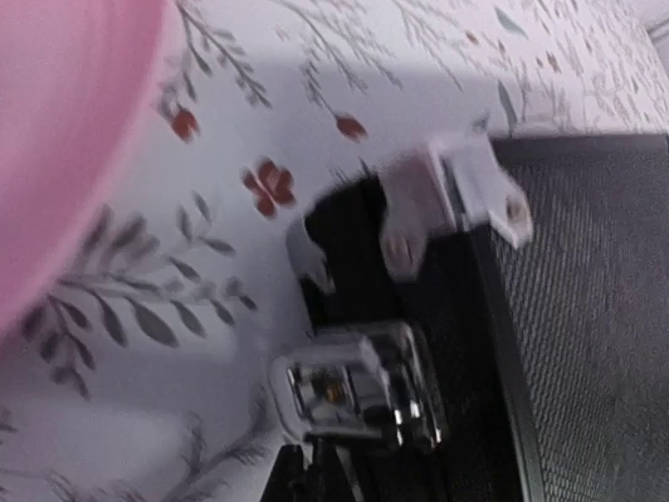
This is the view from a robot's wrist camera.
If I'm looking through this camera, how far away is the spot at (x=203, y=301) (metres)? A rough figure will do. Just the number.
0.11

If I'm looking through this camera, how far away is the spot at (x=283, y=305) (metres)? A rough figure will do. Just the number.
0.12

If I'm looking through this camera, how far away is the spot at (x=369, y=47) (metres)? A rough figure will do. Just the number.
0.16

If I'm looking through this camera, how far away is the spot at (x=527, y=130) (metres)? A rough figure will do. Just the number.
0.20

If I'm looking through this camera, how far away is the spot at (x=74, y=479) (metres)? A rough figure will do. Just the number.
0.08

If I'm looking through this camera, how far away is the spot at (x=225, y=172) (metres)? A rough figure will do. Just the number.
0.12

